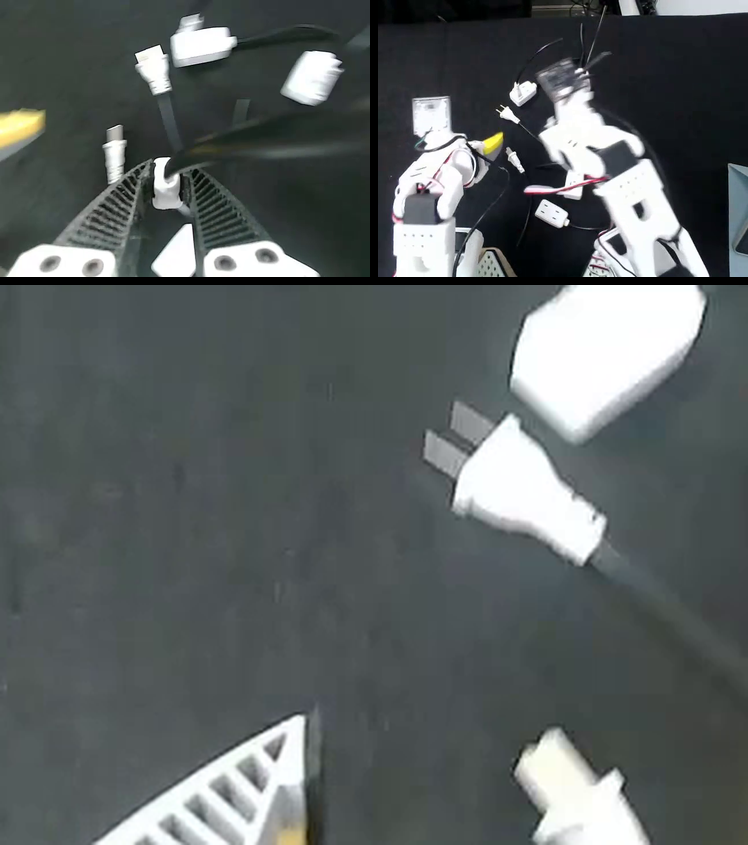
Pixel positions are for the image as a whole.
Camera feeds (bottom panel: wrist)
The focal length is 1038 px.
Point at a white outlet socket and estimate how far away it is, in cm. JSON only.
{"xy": [605, 345], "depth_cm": 27.2}
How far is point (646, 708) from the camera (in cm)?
25.4
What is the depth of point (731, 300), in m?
0.299
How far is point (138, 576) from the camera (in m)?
0.262
